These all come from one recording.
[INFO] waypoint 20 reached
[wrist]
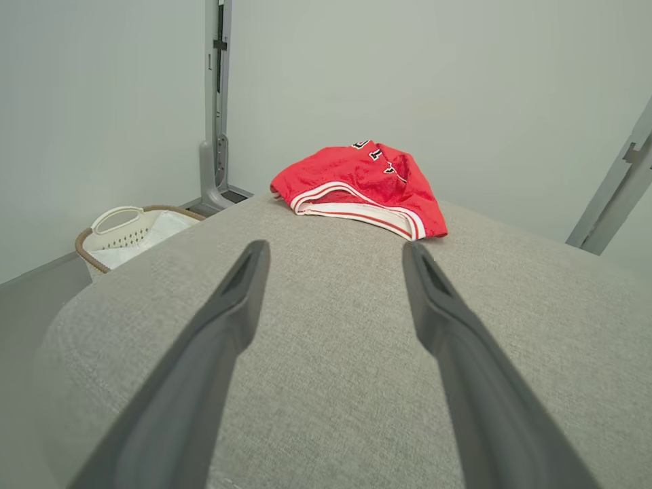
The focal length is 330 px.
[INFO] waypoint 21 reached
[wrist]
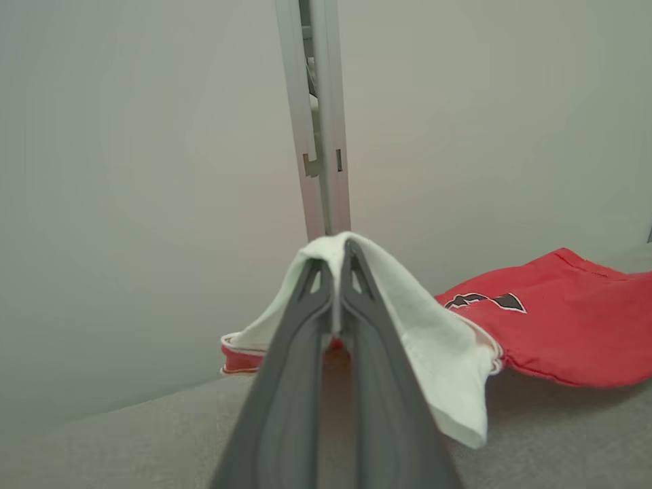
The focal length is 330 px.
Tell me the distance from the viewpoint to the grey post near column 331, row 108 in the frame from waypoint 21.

Around 48.4cm.

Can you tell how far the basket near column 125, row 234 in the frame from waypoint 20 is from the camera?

72.6cm, roughly.

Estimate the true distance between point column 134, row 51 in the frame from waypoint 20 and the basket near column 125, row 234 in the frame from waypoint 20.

Just about 38.3cm.

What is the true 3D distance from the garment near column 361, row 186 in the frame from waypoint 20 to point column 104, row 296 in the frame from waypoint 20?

approx 32.0cm

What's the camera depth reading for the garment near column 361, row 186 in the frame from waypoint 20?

45.0cm, roughly.

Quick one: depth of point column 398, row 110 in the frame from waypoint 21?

Point column 398, row 110 in the frame from waypoint 21 sits about 52.1cm away.

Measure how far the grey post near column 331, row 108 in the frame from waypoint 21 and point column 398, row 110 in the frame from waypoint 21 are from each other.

Somewhere around 11.5cm.

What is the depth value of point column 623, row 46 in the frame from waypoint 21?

Maybe 63.0cm.

